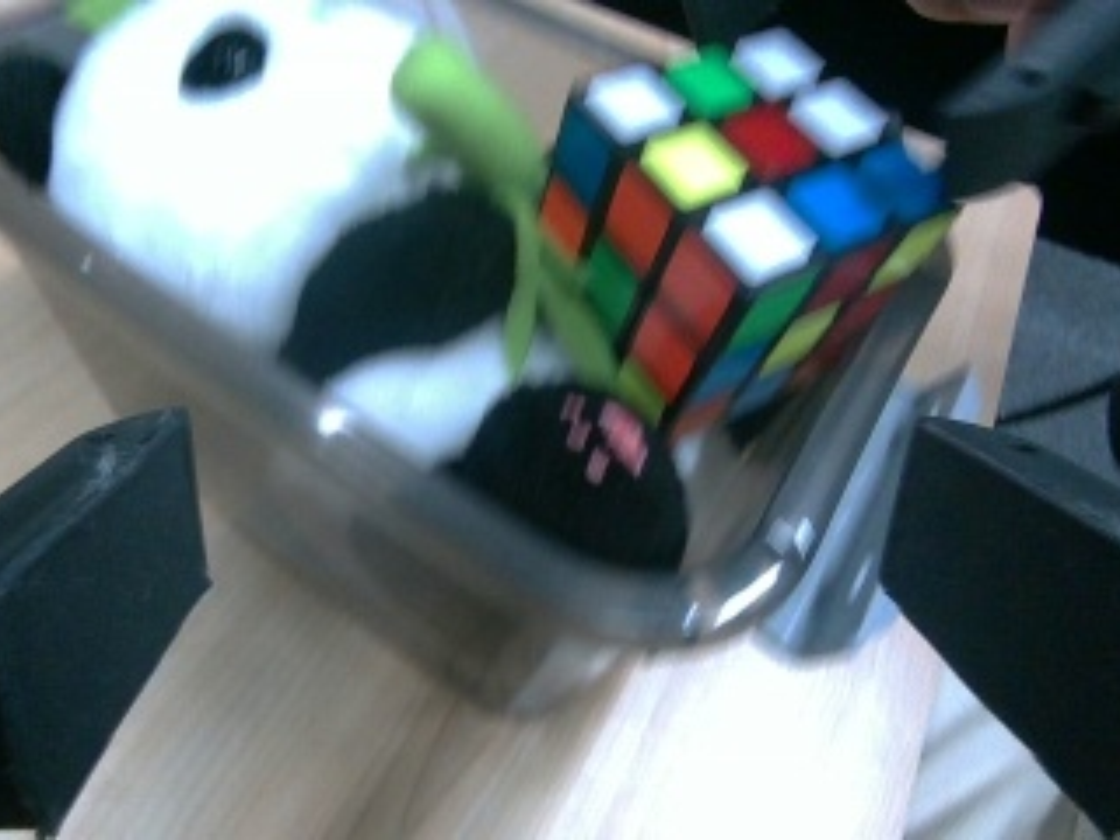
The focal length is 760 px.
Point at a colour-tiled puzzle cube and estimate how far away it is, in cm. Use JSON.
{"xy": [743, 204], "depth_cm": 14.4}
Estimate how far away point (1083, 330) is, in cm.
128.1
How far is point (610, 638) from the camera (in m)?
0.121
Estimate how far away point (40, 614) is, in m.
0.064
